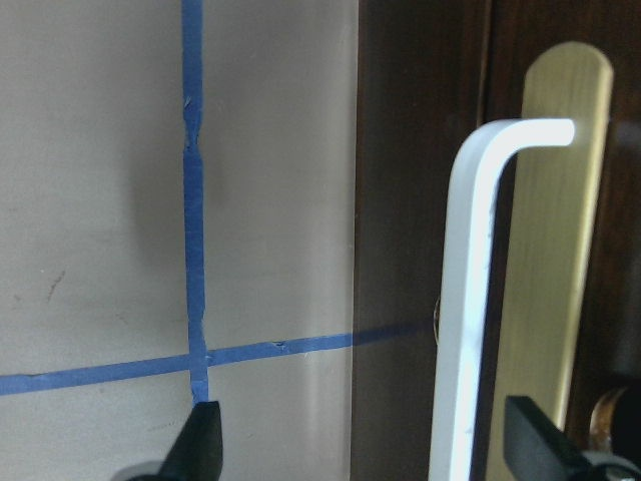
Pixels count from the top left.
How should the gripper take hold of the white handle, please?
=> Close gently around its straight bar
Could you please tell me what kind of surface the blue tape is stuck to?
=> A flat, pale grey surface
What depth does the camera see the brass plate located at column 546, row 250 at in cm?
=> 14.0 cm
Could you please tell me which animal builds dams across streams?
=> The beaver
Could you figure out which of the point at column 561, row 157 and the point at column 122, row 171 is farther away?
=> The point at column 122, row 171
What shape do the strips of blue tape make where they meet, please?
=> A cross
